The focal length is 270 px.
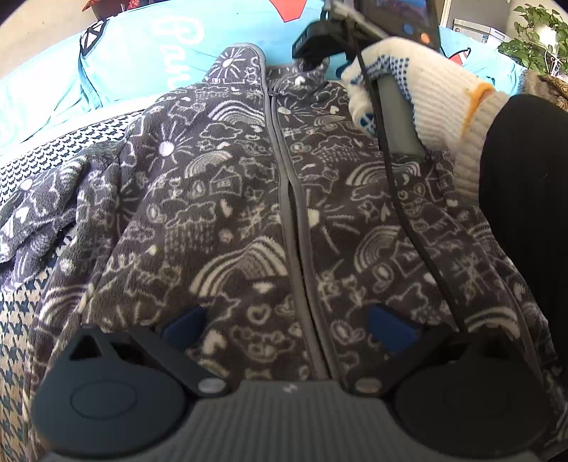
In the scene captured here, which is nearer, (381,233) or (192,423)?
(192,423)

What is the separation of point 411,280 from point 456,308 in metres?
0.036

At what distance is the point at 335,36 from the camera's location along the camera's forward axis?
0.177m

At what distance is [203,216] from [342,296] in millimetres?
107

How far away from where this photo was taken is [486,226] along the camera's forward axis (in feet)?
0.579

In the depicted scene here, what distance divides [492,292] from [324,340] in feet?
0.379

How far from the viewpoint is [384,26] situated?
14.3 centimetres

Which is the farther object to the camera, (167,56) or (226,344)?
(167,56)

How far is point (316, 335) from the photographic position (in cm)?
13.5

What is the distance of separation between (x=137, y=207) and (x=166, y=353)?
0.159 m

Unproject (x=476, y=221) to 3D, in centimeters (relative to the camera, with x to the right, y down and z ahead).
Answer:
(15.5, -2.0, 18.0)

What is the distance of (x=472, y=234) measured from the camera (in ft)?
0.589

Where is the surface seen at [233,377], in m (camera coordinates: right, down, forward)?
(-0.027, 0.064, 0.115)

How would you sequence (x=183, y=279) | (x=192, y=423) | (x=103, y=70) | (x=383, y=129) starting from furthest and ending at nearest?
1. (x=103, y=70)
2. (x=383, y=129)
3. (x=183, y=279)
4. (x=192, y=423)

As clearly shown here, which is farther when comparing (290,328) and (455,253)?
(455,253)

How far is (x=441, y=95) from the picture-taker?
123 mm

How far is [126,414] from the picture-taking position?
43mm

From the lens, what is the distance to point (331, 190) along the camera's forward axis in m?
0.198

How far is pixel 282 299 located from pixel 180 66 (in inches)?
14.89

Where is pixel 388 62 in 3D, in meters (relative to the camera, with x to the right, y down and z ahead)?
(0.070, -0.131, 0.147)

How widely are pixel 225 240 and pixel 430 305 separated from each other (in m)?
0.137

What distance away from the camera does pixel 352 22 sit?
15.5cm

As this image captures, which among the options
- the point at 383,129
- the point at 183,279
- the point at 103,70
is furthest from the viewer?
the point at 103,70
